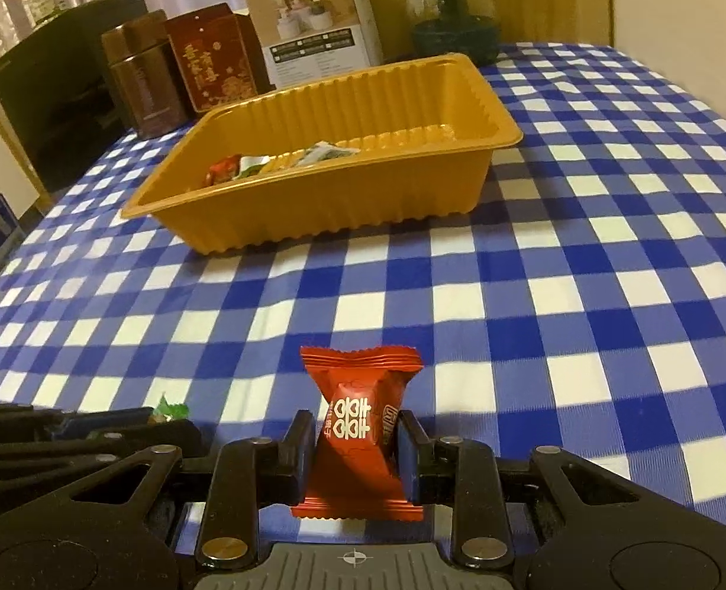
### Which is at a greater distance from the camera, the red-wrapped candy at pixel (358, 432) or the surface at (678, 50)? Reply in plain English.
The surface at (678, 50) lies farther out.

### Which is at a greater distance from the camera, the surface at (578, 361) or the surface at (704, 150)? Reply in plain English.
The surface at (704, 150) lies farther out.

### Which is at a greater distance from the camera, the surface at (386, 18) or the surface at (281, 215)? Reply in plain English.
The surface at (386, 18) lies farther out.

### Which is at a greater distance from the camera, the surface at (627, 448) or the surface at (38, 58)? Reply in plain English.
The surface at (38, 58) lies farther out.

